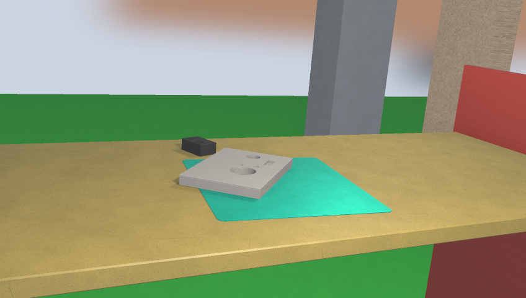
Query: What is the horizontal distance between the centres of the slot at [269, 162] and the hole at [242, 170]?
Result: 3 in
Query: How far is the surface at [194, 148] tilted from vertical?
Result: 0 deg
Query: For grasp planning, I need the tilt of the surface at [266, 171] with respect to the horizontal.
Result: 0 deg
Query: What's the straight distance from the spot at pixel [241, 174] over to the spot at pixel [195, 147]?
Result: 8 in
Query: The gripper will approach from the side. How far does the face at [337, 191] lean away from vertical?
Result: 90 deg
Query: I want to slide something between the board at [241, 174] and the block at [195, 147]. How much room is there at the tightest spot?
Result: 1 in
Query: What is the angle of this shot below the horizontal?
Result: 15 deg
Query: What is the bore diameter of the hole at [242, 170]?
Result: 2 in
